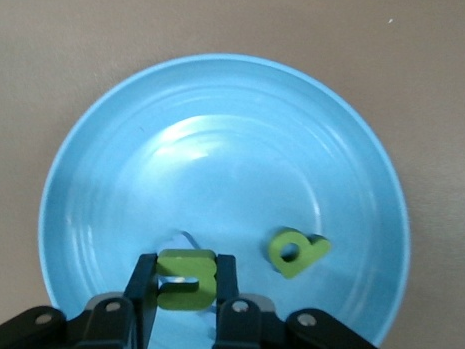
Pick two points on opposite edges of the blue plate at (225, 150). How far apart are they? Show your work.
True size ≈ 19.1 cm
Edge pixels: (48, 176), (404, 207)
Apparent size = √((404 − 48)² + (207 − 176)²) = 357 px
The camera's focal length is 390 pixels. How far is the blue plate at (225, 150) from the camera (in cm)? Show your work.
Depth = focal length × true size / apparent size = 390 × 19.1 / 357 = 20.9 cm
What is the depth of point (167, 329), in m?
0.23
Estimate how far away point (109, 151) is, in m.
0.23
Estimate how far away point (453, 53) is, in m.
0.22
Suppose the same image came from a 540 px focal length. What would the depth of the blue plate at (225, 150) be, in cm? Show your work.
Depth = focal length × true size / apparent size = 540 × 19.1 / 357 = 28.9 cm
